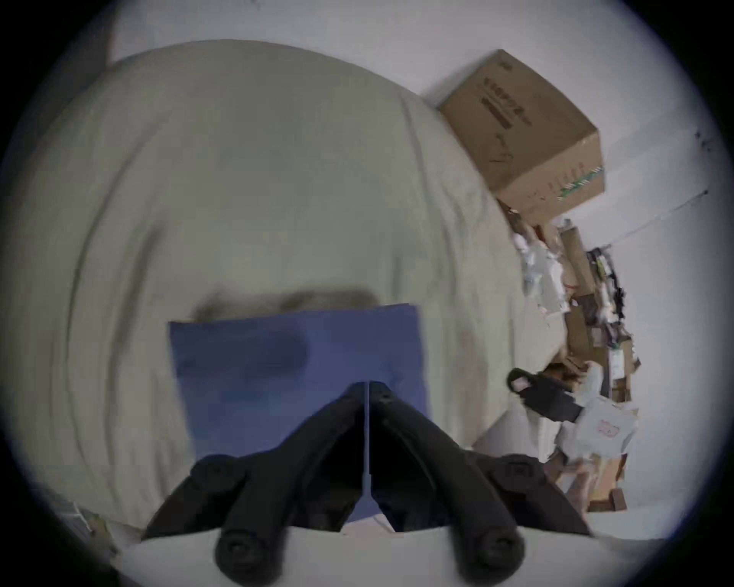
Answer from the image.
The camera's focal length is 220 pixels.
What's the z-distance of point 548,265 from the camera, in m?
0.542
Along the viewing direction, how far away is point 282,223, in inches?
8.0
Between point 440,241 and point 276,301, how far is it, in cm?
25.0
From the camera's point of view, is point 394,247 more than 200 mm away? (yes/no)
yes
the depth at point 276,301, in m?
0.180
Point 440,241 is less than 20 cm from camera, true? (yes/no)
no
